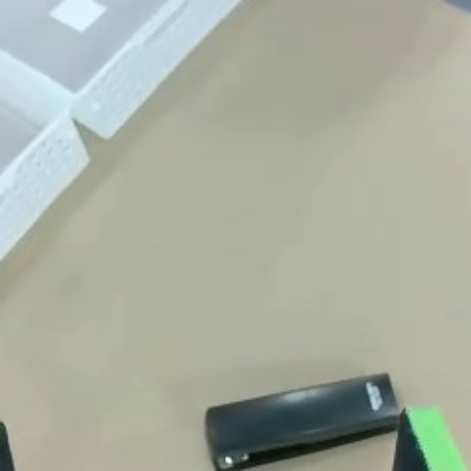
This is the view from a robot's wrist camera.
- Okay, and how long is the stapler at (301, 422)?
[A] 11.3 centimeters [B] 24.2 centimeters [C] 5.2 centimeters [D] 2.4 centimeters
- A
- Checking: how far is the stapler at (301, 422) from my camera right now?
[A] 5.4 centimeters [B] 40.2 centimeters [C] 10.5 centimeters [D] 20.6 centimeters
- B
